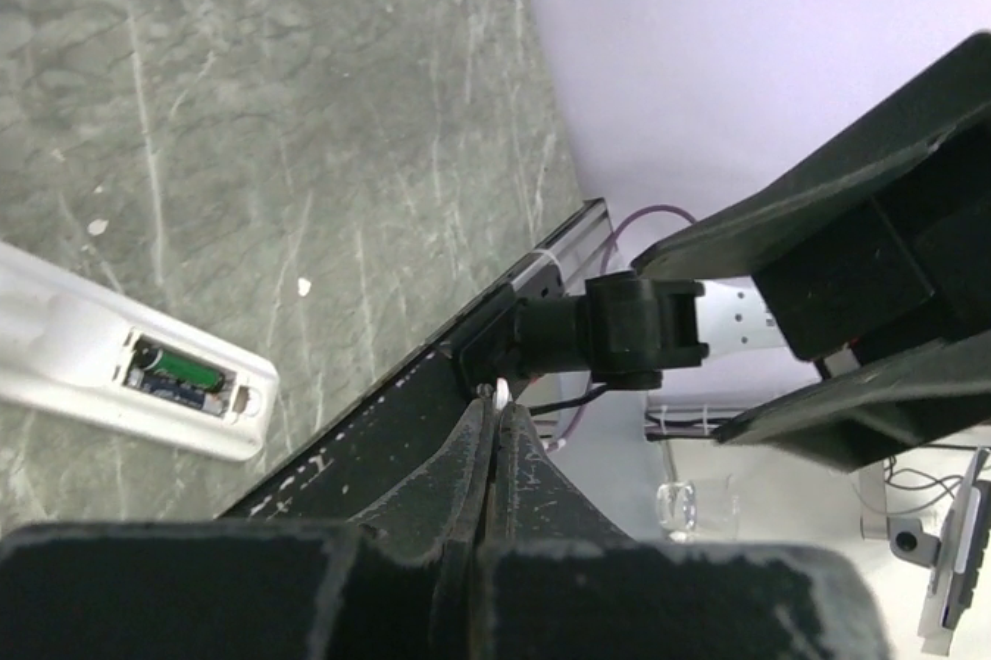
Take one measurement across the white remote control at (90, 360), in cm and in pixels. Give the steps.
Physical size ≈ 4.8 cm
Edges: (75, 419), (109, 290)
Apparent size = √((109 − 75)² + (419 − 290)²) = 133 px
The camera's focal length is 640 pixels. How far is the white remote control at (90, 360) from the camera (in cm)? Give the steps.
Distance = focal length × physical size ÷ apparent size = 640 × 4.8 ÷ 133 = 23.1 cm
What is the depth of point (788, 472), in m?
0.898
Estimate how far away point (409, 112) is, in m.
0.440
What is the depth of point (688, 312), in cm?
46.4
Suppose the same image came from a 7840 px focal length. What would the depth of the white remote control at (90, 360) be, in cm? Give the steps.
Distance = focal length × physical size ÷ apparent size = 7840 × 4.8 ÷ 133 = 282.9 cm
